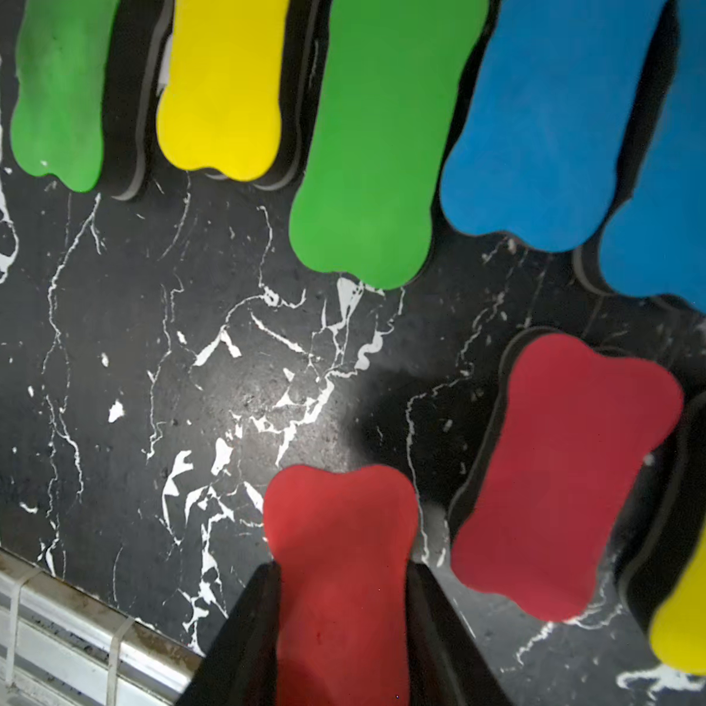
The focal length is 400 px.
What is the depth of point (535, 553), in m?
0.11
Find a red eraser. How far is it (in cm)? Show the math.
Position in the image: (339, 520)
Edges: (281, 585), (405, 585)
Size in the image = 405 − 281 = 124 px
Real size ≈ 2.6 cm
Distance from the camera = focal length × real size ÷ size in the image = 400 × 2.6 ÷ 124 = 8.4 cm
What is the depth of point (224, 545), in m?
0.16
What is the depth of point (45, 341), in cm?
16.7
